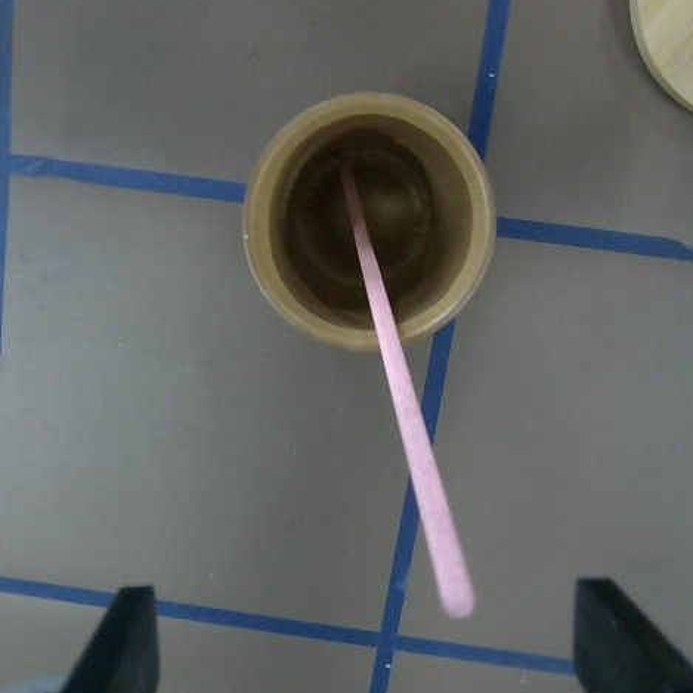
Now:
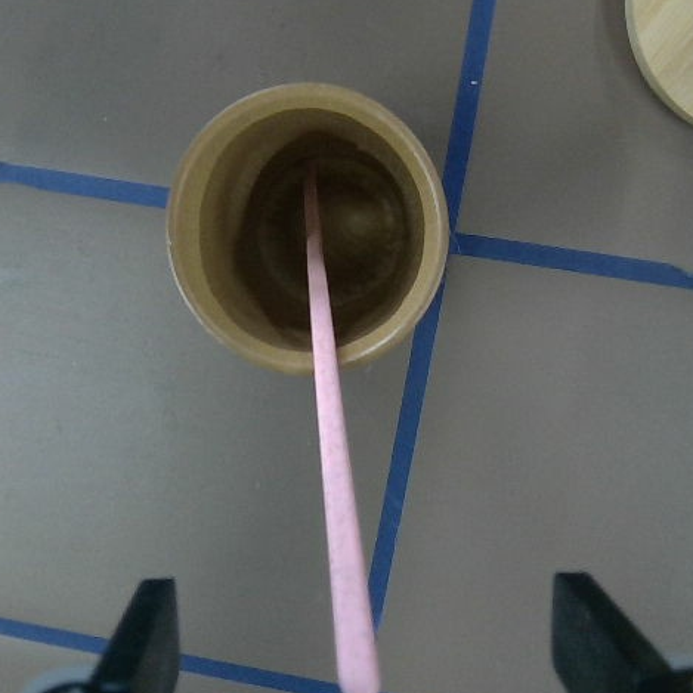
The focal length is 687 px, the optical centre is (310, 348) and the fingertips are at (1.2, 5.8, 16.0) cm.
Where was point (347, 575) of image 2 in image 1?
[438, 516]
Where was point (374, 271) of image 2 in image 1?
[403, 252]
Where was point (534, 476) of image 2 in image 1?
[549, 438]
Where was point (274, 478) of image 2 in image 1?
[309, 444]
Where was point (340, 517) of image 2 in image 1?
[424, 469]
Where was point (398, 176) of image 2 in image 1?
[432, 167]
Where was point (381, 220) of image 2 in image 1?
[410, 205]
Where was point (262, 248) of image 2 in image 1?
[299, 234]
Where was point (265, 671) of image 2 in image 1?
[301, 622]
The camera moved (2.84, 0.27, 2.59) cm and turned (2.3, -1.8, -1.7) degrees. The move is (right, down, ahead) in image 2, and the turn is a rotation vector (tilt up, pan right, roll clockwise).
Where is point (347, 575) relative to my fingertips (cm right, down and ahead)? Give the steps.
Match in image 1: (438, 516)
Lens distortion: small
With the camera's turn undone = (438, 516) rotated by (-2.3, 1.8, 1.7) degrees = (456, 551)
Disparity in x = 456 - 347 = 109 px
Pixels from centre = 456 - 310 = 146 px
Depth = (focal length * move right - pixels from centre * move ahead) / disparity = (687 * 2.84 - 146 * 2.59) / 109 = (1951.08 - 378.14) / 109 = 1572.94 / 109 = 14.4 cm
Right of the camera = (x - centre x) * depth / focal length = (347 - 310) * 14.4 / 687 = 0.8 cm
Down from the camera = (y - centre y) * depth / focal length = (575 - 348) * 14.4 / 687 = 4.8 cm
Offset = (right, down, depth) - fingertips = (0.8, 4.8, 14.4) - (1.2, 5.8, 16.0) = (-0.4, -1.0, -1.6) cm
Would closing now pinch that exact spot? maybe
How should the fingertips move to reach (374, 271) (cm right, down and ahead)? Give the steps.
Match in image 1: (403, 252)
Lens distortion: small
With the camera's turn undone = (403, 252) rotated by (-2.3, 1.8, 1.7) degrees = (427, 283)
Disparity in x = 427 - 374 = 53 px
Pixels from centre = 427 - 310 = 117 px
Depth = (focal length * move right - pixels from centre * move ahead) / disparity = (687 * 2.84 - 117 * 2.59) / 53 = (1951.08 - 303.03) / 53 = 1648.05 / 53 = 31.1 cm
Right of the camera = (x - centre x) * depth / focal length = (374 - 310) * 31.1 / 687 = 2.9 cm
Down from the camera = (y - centre y) * depth / focal length = (271 - 348) * 31.1 / 687 = -3.5 cm
Offset = (right, down, depth) - fingertips = (2.9, -3.5, 31.1) - (1.2, 5.8, 16.0) = (1.7, -9.3, 15.1) cm
Would closing now pinch that exact spot? no
